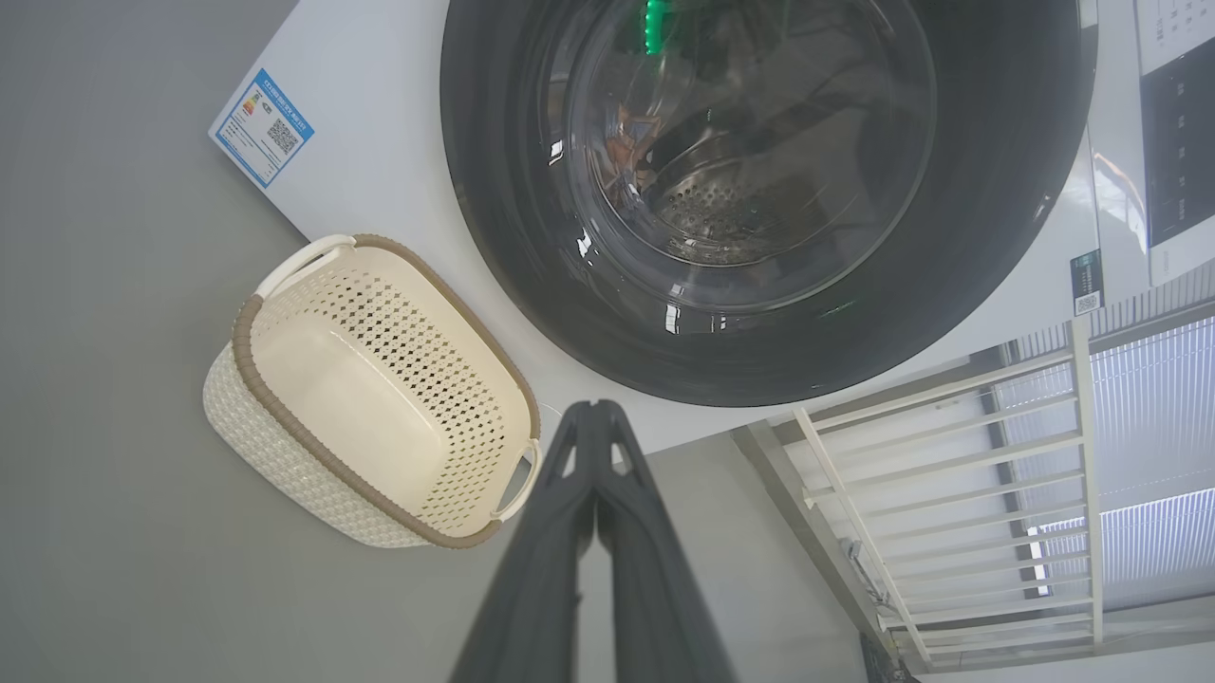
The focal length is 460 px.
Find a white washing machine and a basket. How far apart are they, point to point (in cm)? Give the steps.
White washing machine: at (475, 121), depth ≈ 37.4 cm
Basket: at (368, 401), depth ≈ 52.4 cm
Gap in the image plane ≈ 30.1 cm
Depth gap = 52.4 − 37.4 = 15.0 cm
Straight-line distance = √(gap in the image plane² + depth gap²) = √(30.1² + 15.0²) = 33.6 cm
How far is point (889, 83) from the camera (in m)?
0.346
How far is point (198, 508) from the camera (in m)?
0.357
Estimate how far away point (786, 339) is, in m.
0.432
